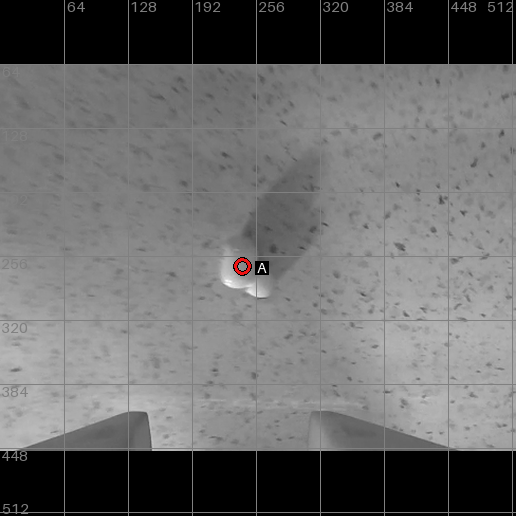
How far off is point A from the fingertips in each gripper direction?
0.7 cm right / 0.1 cm up / 8.8 cm forward
